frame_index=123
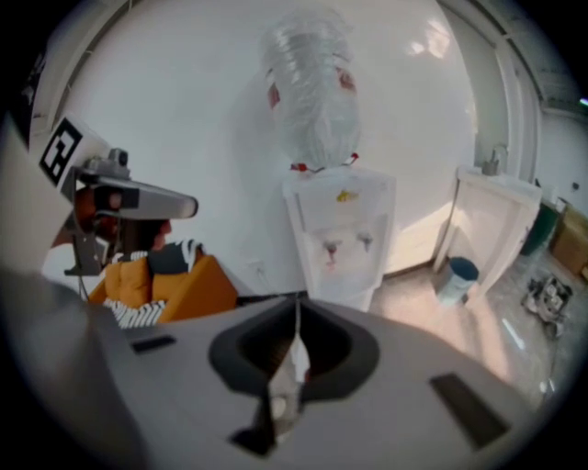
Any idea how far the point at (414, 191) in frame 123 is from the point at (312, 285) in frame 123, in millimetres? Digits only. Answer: 716
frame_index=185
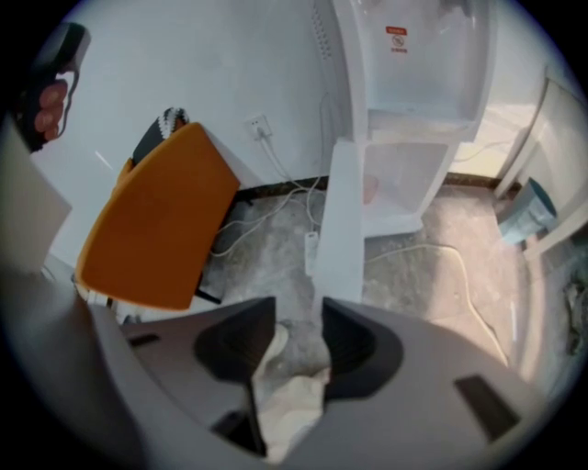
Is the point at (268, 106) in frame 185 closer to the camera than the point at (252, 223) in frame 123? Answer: yep
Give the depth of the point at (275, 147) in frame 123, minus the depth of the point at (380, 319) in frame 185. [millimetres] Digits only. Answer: 432
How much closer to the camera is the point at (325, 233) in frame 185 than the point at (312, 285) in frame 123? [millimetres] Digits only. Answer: 305
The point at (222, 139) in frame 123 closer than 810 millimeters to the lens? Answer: yep
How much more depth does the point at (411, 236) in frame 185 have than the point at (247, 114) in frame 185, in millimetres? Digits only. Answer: 61
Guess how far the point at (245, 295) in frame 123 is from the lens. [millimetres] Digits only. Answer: 951
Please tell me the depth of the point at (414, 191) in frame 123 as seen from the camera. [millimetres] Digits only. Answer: 587
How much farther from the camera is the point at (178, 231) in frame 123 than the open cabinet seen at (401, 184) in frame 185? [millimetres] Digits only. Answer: 266
